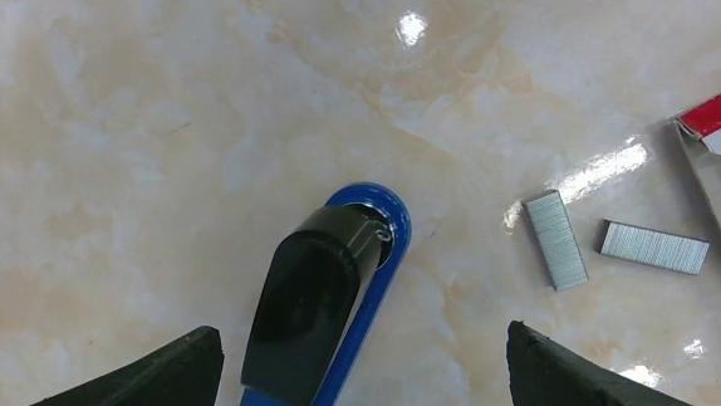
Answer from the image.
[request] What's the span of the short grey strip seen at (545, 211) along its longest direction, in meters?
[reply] 0.036 metres.
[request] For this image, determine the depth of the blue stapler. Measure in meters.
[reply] 0.138 metres.
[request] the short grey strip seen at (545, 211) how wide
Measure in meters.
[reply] 0.012 metres.
